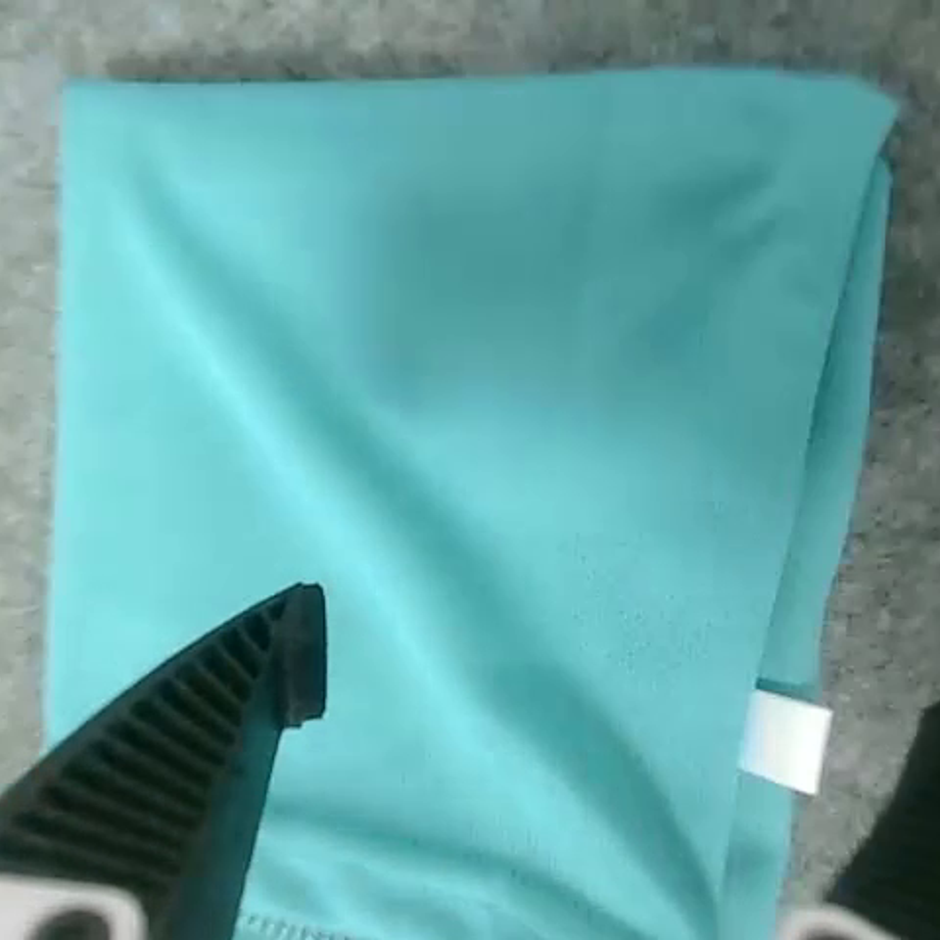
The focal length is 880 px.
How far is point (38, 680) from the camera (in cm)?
21.0
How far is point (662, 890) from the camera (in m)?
0.18
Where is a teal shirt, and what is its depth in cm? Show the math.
Pixel: (486, 392)
Edge pixels: (56, 490), (849, 516)
Size in pixels = sqrt((849 - 56)^2 + (516 - 490)^2) = 793 px
Physical size: about 16.4 cm
Distance from the camera = focal length * physical size / size in pixels = 880 * 16.4 / 793 = 18.2 cm
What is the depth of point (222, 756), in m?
0.10
